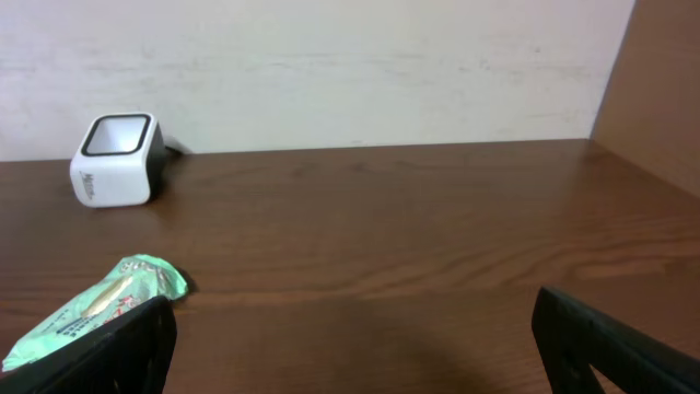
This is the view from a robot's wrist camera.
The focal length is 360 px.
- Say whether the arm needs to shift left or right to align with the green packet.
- left
